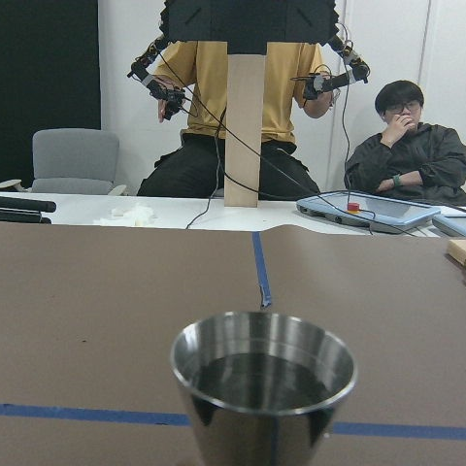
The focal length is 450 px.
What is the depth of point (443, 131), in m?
2.027
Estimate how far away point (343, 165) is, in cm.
247.6
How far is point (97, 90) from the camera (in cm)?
226.8
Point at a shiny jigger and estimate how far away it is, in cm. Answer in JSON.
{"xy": [263, 378], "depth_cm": 13.2}
